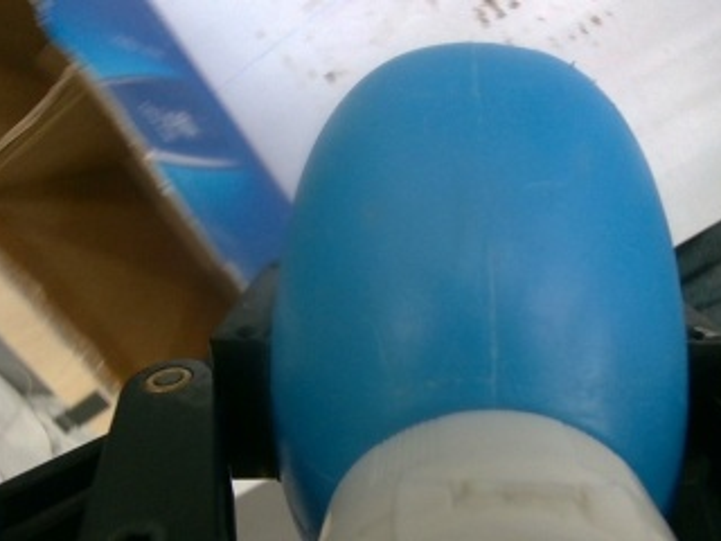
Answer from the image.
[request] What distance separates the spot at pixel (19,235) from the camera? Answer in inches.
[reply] The camera is 10.4 in from the spot at pixel (19,235).
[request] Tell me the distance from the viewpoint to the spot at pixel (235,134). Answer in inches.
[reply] 14.2 in or so.
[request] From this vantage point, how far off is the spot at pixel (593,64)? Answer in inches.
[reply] Depth: 13.5 in.
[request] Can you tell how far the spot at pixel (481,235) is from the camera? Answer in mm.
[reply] The spot at pixel (481,235) sits about 64 mm away.
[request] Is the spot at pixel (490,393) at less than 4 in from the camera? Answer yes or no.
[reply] yes
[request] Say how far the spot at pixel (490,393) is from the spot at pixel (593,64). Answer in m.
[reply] 0.362 m or so.
